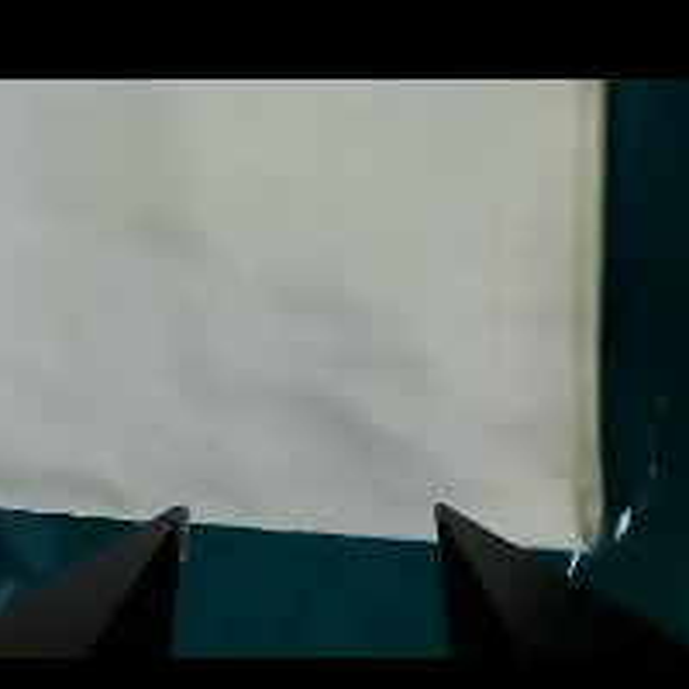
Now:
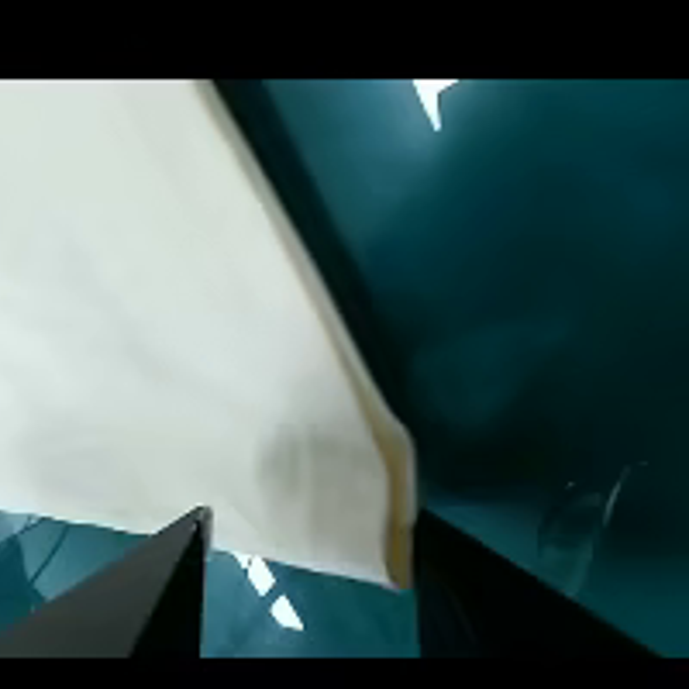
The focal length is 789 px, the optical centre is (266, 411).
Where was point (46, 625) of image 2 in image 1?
on the gripper
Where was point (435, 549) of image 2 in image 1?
on the gripper
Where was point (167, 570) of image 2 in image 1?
on the gripper
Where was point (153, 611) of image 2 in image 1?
on the gripper
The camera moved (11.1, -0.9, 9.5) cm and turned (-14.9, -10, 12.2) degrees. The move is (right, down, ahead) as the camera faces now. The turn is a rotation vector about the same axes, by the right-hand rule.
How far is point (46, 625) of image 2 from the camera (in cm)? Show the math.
Same point in image 1: it moves with the camera, so can't triangulate
Estimated depth ≈ 11.0 cm
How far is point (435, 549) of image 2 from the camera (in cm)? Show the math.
Same point in image 1: it moves with the camera, so can't triangulate
Estimated depth ≈ 15.4 cm
